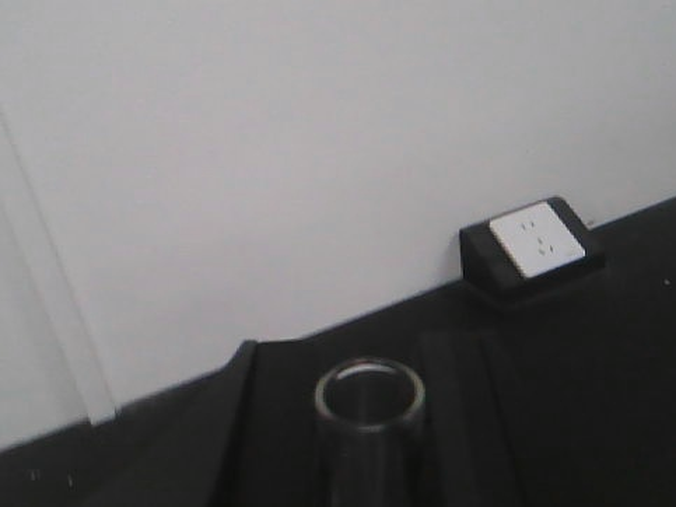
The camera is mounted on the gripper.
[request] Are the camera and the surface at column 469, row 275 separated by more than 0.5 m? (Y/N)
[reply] Y
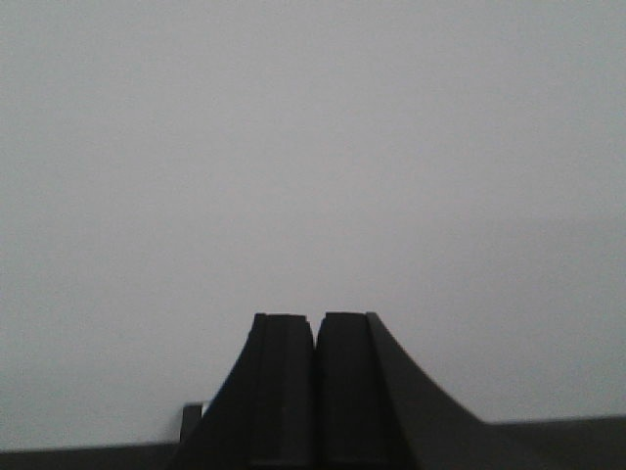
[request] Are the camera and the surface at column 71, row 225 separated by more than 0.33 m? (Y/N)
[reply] Y
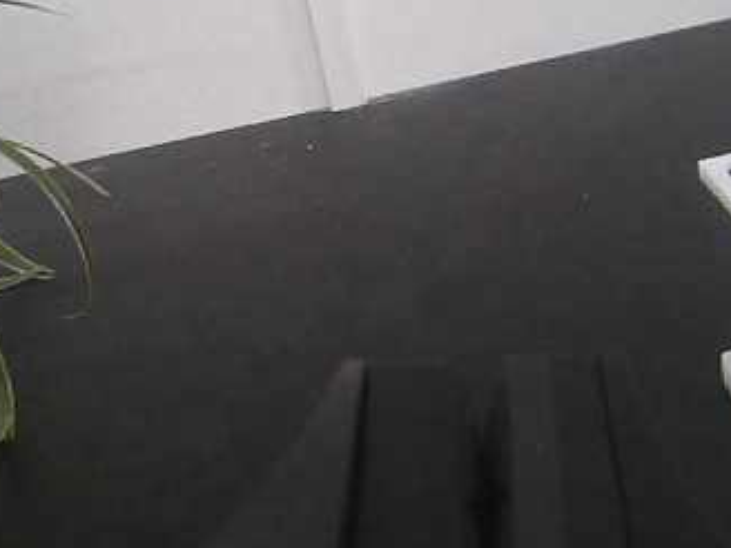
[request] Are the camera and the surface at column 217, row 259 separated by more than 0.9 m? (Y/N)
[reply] N
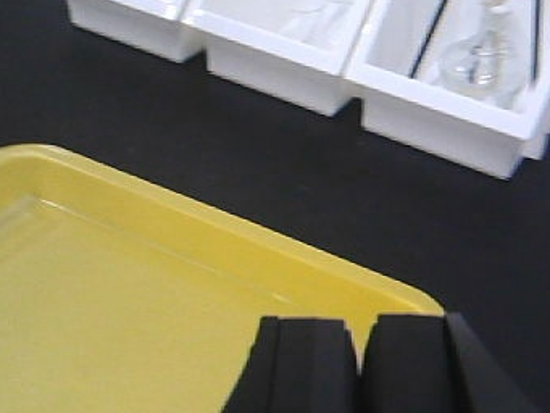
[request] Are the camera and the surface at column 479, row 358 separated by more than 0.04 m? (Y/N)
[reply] Y
